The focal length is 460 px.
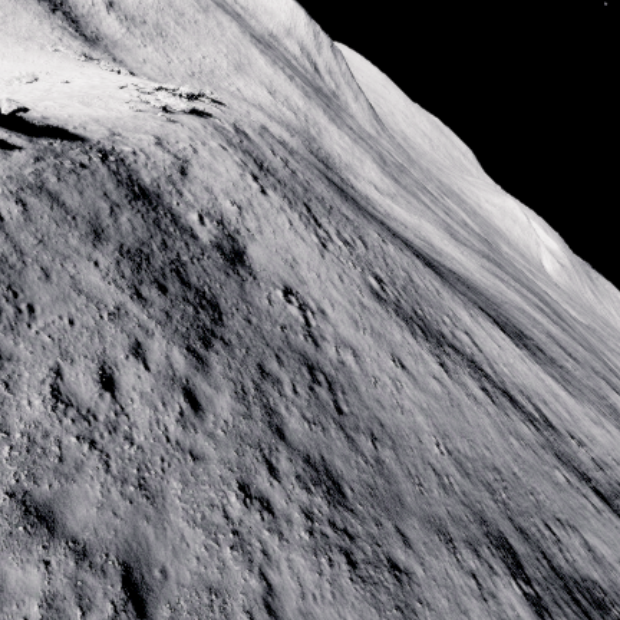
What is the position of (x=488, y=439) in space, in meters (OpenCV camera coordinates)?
(7.90, 5.70, 20.81)

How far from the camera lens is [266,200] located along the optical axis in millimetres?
25189

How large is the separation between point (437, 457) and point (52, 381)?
1267 cm

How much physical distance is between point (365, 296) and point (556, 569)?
13608 millimetres

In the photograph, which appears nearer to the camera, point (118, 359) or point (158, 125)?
point (118, 359)

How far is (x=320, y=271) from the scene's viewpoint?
22446 mm

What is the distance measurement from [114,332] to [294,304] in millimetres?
8365

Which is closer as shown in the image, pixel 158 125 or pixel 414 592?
pixel 414 592

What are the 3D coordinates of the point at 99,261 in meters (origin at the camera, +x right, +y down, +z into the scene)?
(-5.53, -1.29, 11.88)

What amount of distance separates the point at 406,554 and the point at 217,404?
5.93 meters

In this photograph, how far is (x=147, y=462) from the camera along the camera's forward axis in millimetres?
8607

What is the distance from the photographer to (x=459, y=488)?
51.6 ft

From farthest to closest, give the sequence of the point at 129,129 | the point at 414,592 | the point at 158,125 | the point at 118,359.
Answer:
the point at 158,125, the point at 129,129, the point at 414,592, the point at 118,359

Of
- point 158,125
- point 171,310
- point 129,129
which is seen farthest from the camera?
point 158,125

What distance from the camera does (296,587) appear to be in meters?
8.82

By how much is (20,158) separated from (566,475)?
2745cm

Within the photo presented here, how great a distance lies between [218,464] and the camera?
31.9 ft

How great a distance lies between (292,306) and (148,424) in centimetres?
901

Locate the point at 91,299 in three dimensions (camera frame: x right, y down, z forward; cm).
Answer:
(-516, -28, 1068)

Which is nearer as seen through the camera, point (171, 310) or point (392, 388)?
point (171, 310)

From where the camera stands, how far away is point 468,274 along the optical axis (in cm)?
7513

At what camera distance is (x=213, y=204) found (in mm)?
19729

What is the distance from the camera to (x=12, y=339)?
8.54 meters
